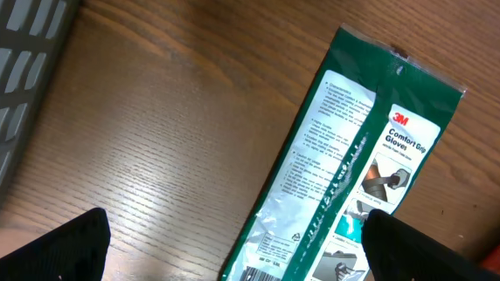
the packet at (378, 107) left/right from fingers: Right: 13 centimetres.
the packet at (378, 107) depth along approach from the gripper tips: 17 centimetres.
